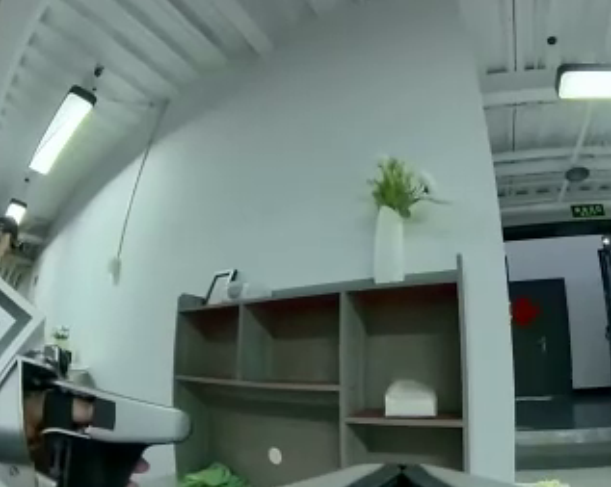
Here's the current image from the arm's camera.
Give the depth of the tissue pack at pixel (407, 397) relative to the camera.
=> 0.466 metres.
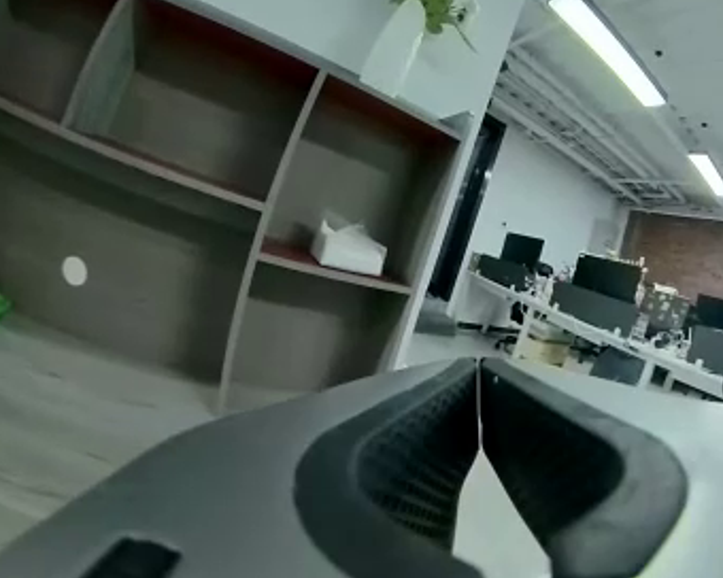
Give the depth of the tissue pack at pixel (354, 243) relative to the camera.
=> 0.493 metres.
